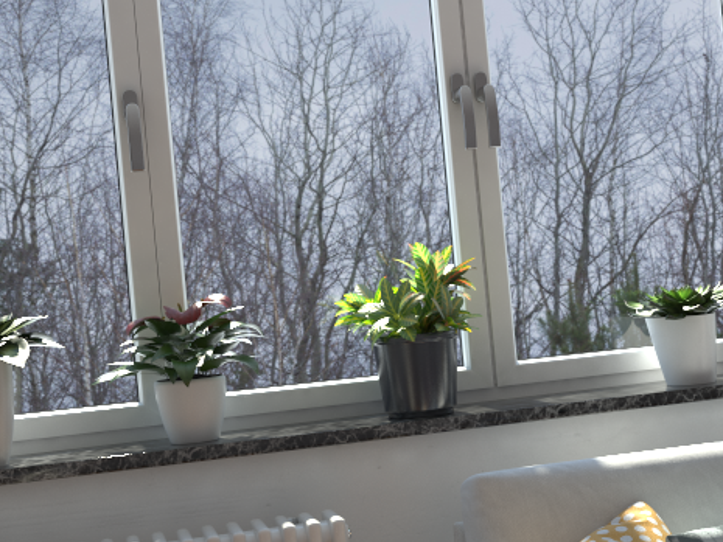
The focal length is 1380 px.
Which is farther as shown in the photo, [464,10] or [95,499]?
[464,10]

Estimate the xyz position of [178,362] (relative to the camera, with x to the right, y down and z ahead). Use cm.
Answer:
(-37, 19, 282)

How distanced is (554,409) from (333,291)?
588 mm

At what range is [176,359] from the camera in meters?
2.90

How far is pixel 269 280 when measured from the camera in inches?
125

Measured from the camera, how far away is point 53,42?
310 centimetres

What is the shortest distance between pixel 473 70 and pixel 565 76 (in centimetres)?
25

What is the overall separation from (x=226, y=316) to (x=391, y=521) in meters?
0.61

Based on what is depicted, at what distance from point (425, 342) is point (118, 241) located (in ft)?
2.39

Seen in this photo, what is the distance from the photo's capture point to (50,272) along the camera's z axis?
10.1 ft

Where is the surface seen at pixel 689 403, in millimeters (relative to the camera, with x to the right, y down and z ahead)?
(748, 302, 3110)

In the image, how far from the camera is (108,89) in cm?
312

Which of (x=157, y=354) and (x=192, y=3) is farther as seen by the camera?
(x=192, y=3)

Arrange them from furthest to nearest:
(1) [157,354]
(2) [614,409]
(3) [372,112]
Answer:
(3) [372,112] > (2) [614,409] > (1) [157,354]

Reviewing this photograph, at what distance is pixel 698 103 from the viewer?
11.2 ft

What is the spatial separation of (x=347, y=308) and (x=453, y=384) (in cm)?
30

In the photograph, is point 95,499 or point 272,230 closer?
point 95,499

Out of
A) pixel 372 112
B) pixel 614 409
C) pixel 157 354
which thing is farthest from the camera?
pixel 372 112

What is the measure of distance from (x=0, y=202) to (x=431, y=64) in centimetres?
104

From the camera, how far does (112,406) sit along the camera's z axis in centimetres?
308

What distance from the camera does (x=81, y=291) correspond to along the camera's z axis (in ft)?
10.2

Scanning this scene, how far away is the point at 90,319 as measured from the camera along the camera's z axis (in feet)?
10.2

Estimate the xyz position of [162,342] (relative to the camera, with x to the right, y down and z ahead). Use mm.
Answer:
(-417, 150, 2924)
